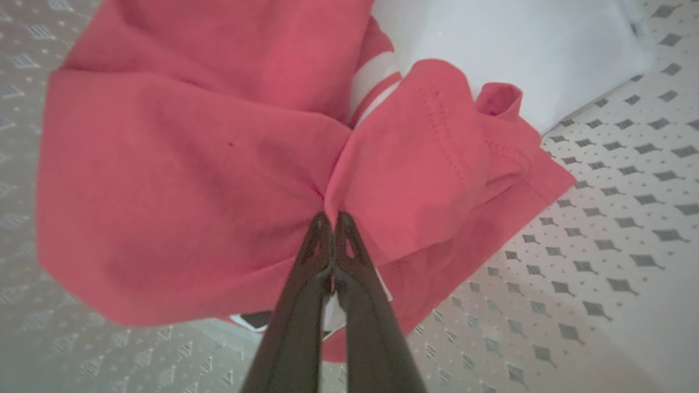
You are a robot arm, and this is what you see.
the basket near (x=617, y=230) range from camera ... 4.8 inches
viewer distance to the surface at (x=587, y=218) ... 5.4 inches
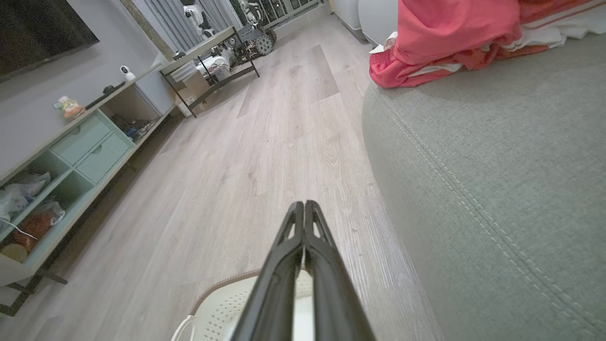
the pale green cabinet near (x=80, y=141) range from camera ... 53.9 inches
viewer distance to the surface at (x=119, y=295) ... 34.4 inches
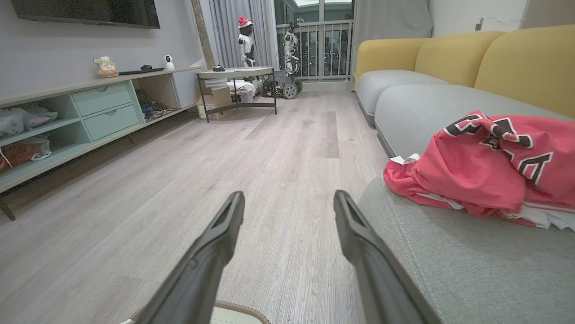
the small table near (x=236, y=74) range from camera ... 85.7 inches
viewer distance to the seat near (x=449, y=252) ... 11.5 inches
